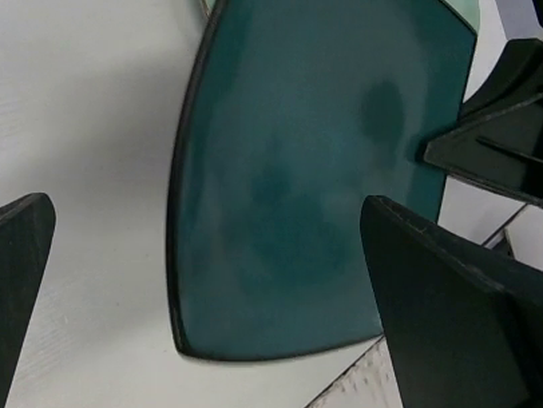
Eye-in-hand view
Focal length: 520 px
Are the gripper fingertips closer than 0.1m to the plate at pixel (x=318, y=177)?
yes
